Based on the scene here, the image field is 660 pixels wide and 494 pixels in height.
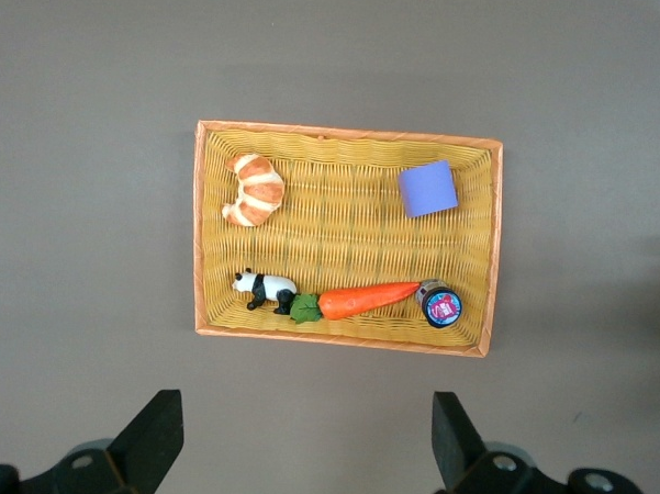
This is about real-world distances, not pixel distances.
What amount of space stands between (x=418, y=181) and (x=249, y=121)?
0.256 m

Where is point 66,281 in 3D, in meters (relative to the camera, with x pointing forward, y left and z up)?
(0.636, 0.395, -0.052)

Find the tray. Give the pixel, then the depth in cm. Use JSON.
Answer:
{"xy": [342, 132], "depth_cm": 54.3}

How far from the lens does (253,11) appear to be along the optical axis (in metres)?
0.597

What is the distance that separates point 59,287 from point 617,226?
2.689 ft

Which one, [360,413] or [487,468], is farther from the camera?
[360,413]

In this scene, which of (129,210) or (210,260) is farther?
(129,210)

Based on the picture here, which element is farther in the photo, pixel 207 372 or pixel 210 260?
pixel 207 372

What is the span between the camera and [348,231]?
611 millimetres

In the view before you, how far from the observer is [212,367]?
25.02 inches

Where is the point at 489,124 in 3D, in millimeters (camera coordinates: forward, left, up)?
(593, -222, 171)

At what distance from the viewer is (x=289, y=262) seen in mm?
617

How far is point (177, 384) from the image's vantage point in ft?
2.099

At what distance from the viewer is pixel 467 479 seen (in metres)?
0.098

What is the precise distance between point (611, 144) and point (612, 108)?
0.161 ft

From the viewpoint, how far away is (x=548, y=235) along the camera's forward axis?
1.970 feet

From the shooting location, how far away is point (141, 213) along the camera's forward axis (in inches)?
24.55

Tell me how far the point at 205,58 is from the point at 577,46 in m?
0.514
